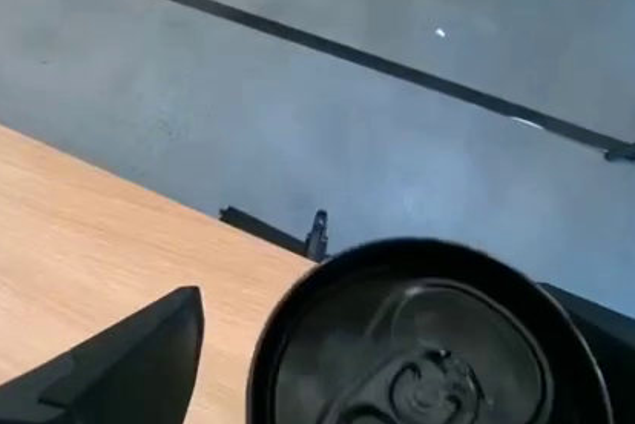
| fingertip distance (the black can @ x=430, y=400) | 3.3 centimetres |
